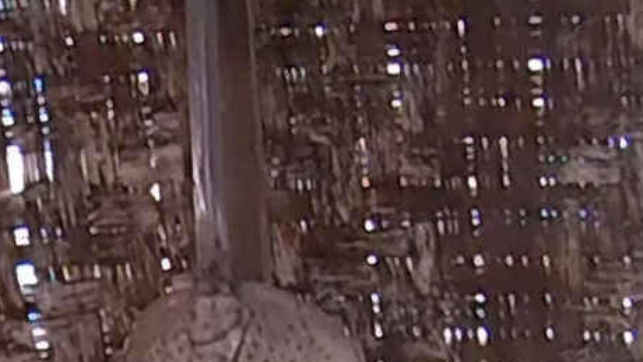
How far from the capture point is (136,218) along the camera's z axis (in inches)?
33.81

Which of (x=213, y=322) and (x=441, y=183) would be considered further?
(x=441, y=183)

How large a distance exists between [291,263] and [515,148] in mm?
224

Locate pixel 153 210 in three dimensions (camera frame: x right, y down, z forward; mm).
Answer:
(-153, 27, 854)

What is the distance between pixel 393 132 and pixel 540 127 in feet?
0.412

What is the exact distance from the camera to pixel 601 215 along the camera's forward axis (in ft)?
2.703

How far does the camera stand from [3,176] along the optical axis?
0.851 m

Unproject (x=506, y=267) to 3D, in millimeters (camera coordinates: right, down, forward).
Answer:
(165, 77, 847)

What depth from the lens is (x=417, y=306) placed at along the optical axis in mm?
863

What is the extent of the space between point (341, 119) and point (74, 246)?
0.892ft

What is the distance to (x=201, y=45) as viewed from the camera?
2.129ft

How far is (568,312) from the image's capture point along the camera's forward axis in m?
0.851

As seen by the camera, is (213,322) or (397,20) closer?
(213,322)

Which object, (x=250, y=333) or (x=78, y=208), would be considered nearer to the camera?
(x=250, y=333)

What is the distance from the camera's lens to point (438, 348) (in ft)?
2.853

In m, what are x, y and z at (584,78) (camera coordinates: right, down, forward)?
(0.224, -0.087, 0.809)

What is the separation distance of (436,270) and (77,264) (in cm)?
33.0

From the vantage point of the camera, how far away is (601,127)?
813mm

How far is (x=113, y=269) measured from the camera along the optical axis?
86.9 cm

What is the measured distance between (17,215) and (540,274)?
1.561ft

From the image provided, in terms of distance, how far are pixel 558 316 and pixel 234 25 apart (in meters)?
0.397
